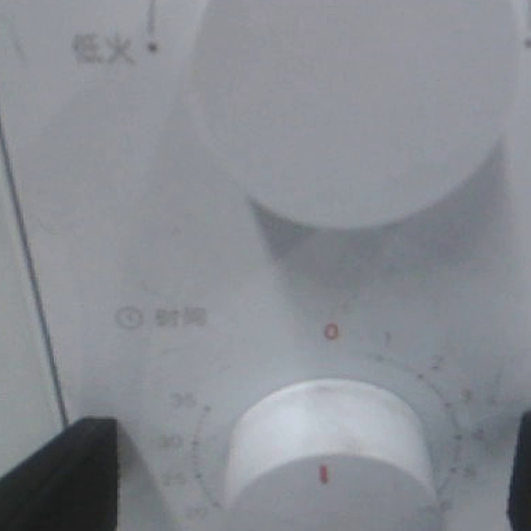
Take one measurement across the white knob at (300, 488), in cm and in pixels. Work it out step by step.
Real span ≈ 3.4 cm
Edges: (225, 496), (432, 476)
Span in pixels = √((432 − 225)² + (496 − 476)²) = 208 px
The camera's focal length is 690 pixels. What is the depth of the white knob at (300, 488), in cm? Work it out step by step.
Distance = focal length × real span / span in pixels = 690 × 3.4 / 208 = 11.3 cm
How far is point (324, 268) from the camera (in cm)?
10.7
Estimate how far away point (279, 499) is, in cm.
11.0
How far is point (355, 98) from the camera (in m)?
0.077
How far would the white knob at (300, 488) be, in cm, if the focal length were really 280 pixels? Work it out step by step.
Distance = focal length × real span / span in pixels = 280 × 3.4 / 208 = 4.6 cm
